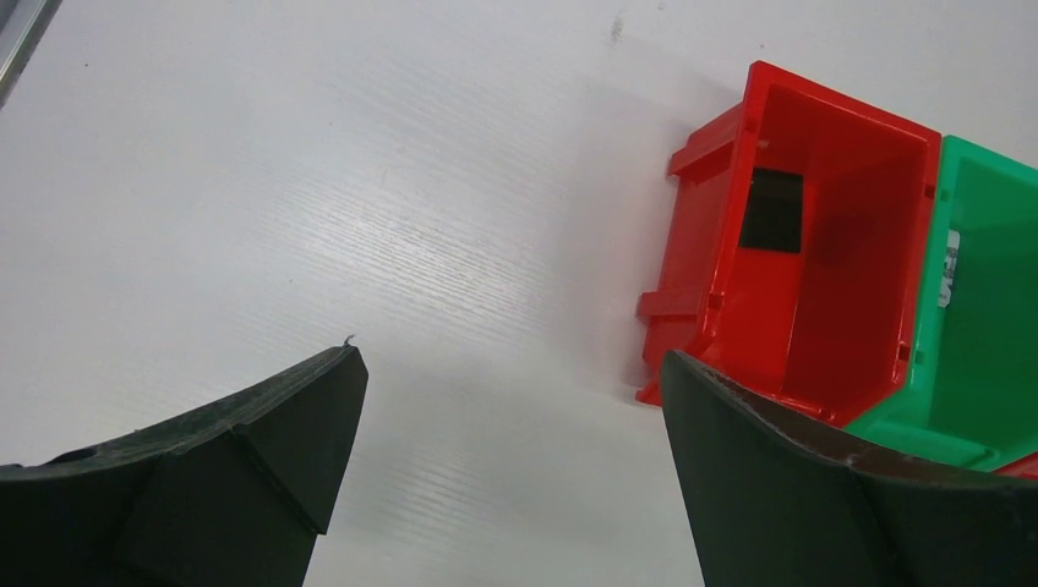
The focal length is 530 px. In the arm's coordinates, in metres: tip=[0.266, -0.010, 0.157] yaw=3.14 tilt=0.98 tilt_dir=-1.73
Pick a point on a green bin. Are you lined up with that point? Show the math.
Green bin: pixel (956, 418)
Going straight down, the gripper lands at: (461, 347)
Gap right in the image ≈ 0.330 m
Gap up in the image ≈ -0.048 m
Image right, in the arm's axes = (cos(yaw), sin(yaw)) = (cos(3.14), sin(3.14)) = (-1.000, 0.002)
Image up, in the arm's axes = (-sin(yaw), cos(yaw)) = (-0.002, -1.000)
Move = gap right × image right + gap up × image up = 0.330 × (-1.000, 0.002) + (-0.048) × (-0.002, -1.000) = (-0.330, 0.049) m
Target = tip + move = (0.266, -0.010) + (-0.330, 0.049) = (-0.064, 0.039) m
Distance to move = √((-0.330)² + 0.049²) = 0.334 m
Lined up (within 0.02 m)? 0.334 ≥ 0.02, so no
